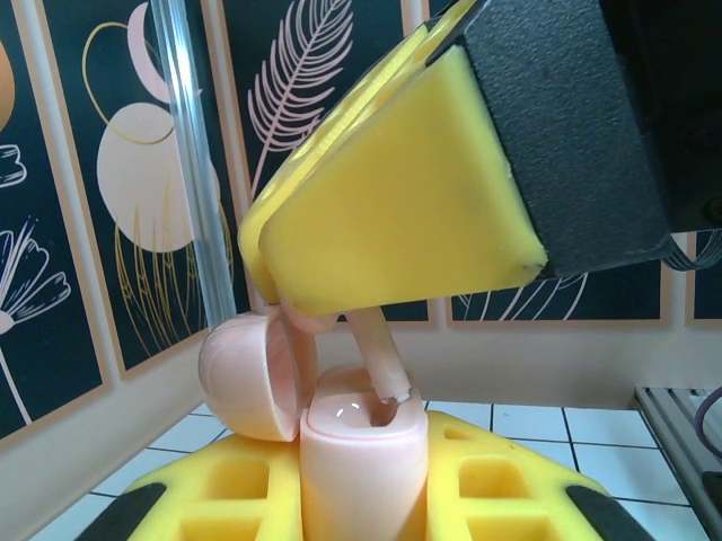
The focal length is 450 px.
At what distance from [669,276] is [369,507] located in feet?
2.430

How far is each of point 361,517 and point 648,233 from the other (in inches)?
2.50

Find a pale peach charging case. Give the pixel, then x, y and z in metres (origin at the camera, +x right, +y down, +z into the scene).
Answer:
(361, 475), at (0.000, 0.028, 0.061)

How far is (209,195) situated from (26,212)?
0.325m

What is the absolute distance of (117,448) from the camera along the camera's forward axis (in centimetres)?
66.2

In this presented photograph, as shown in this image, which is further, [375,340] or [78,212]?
[78,212]

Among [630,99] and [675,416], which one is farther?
[675,416]

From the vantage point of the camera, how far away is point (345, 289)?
2.51 inches

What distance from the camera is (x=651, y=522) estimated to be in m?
0.437

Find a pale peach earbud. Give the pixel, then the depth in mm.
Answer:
(376, 355), 75 mm

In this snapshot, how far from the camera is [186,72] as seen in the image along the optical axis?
79.5 centimetres

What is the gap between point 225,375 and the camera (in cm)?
7.0

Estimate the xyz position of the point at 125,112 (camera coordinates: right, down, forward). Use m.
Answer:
(-0.371, -0.256, 0.704)

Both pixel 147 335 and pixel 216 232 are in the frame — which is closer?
pixel 147 335

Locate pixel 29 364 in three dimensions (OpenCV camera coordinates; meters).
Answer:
(-0.407, 0.114, 0.547)

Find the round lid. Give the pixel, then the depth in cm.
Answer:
[251, 378], 6.8 cm

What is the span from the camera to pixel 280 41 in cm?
74.6

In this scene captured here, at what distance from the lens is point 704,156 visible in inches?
3.36

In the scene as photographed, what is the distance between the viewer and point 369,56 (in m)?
0.707
